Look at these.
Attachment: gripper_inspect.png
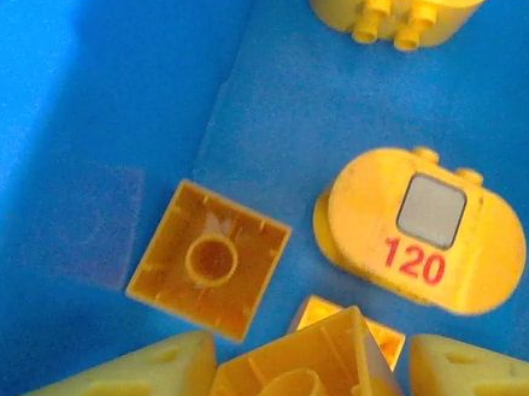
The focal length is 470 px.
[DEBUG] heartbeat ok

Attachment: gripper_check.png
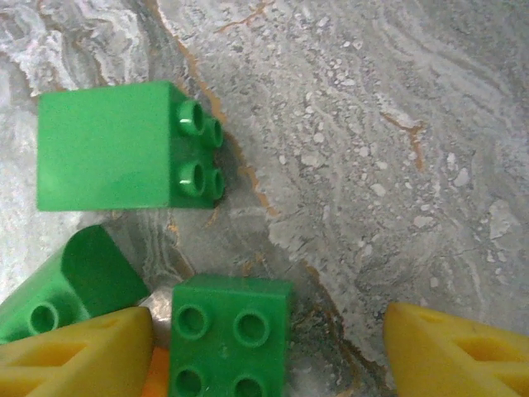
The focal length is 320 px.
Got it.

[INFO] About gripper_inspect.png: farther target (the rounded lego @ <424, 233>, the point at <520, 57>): the point at <520, 57>
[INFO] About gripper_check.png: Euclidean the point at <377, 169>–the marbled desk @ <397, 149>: 0.9 cm
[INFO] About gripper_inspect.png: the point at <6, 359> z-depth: 7.0 cm
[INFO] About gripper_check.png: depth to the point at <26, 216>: 12.2 cm
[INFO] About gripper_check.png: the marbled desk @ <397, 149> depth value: 9.9 cm
